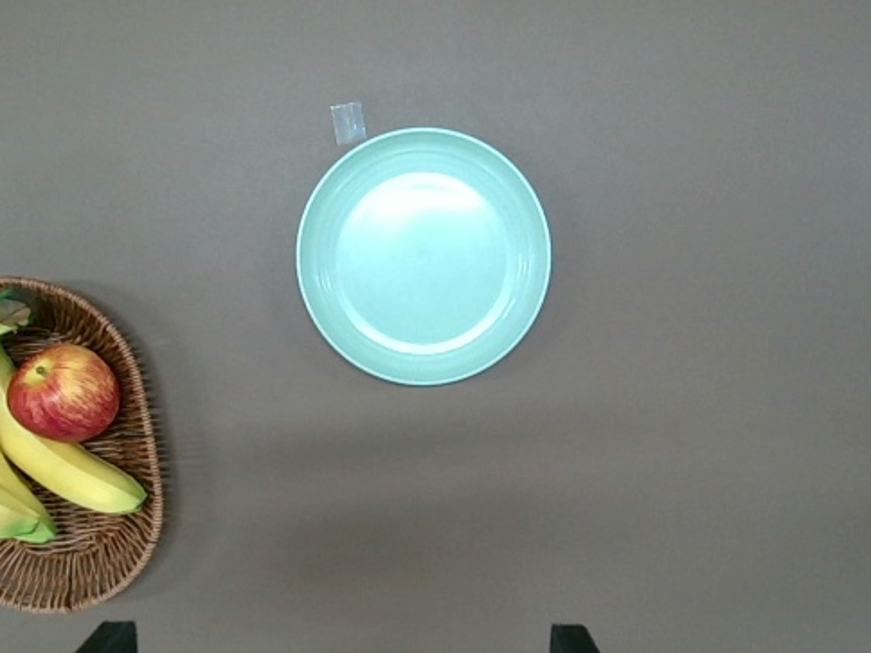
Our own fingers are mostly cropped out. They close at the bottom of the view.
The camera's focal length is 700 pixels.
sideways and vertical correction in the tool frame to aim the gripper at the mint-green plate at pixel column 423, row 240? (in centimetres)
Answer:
3.6 cm right, 13.5 cm up
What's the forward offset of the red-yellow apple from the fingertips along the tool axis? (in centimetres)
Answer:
36.2 cm
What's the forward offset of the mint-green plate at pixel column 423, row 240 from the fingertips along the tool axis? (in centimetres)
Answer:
41.0 cm
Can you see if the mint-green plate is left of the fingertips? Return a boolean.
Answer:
false
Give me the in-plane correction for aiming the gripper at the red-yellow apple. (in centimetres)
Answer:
23.7 cm left, 1.7 cm up
